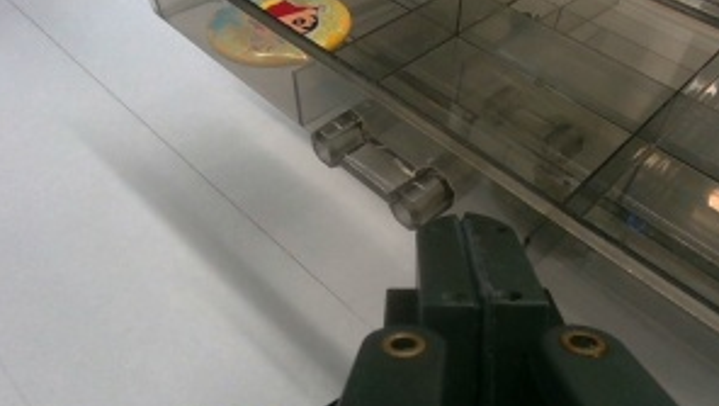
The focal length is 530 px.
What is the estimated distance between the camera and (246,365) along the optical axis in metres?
0.175

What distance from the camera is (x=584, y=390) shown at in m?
0.058

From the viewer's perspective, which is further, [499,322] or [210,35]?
[210,35]

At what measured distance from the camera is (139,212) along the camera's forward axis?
220mm

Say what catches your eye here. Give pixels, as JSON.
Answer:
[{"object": "clear bar handle", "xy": [380, 168]}, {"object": "round cartoon sticker", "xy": [278, 20]}]

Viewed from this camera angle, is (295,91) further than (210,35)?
No

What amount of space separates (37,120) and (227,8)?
0.161m

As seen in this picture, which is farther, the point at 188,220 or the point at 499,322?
the point at 188,220

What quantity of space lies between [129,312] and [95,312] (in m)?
0.011

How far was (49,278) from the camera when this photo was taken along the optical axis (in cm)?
19.9

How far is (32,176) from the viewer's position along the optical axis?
23.3 centimetres

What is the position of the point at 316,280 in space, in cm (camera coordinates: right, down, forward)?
(-1.5, 2.9, 19.6)

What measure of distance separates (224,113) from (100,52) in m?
0.086

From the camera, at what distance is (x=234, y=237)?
8.27 inches

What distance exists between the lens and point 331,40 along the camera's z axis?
0.534ft

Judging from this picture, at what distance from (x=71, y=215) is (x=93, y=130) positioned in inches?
2.03

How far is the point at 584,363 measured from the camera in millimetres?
63

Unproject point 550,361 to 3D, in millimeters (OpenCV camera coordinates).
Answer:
(24, 20, 64)
